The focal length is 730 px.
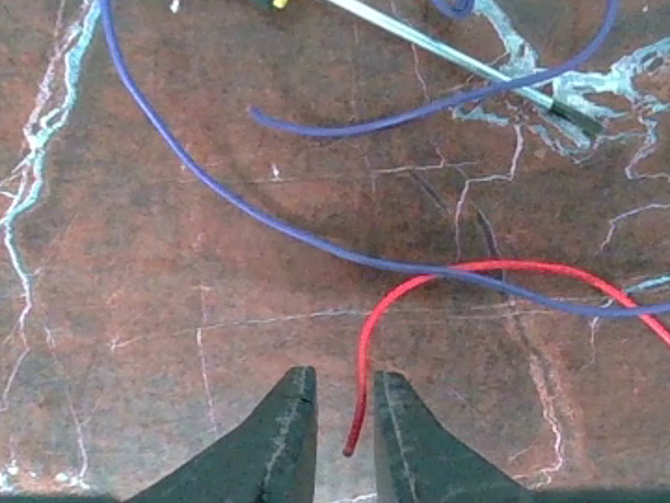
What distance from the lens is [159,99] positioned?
17.0 centimetres

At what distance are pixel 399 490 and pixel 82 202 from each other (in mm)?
119

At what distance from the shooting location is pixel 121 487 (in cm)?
18.0

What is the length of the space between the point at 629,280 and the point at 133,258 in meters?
0.116

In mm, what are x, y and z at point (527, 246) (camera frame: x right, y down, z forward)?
(44, -1, 168)

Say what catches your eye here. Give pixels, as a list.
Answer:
- red wire [361,373]
- purple wire [356,258]

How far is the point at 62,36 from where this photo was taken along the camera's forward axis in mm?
170

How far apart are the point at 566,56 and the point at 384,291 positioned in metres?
0.066

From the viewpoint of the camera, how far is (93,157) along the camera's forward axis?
17.2 cm

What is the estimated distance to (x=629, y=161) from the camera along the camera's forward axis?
16.5 centimetres

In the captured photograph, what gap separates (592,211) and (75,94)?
4.79 inches

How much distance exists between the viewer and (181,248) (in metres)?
0.173

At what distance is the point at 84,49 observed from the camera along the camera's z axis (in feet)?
0.557

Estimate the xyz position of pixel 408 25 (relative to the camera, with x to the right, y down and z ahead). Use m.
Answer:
(0.016, -0.050, 0.165)

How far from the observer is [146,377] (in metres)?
0.177
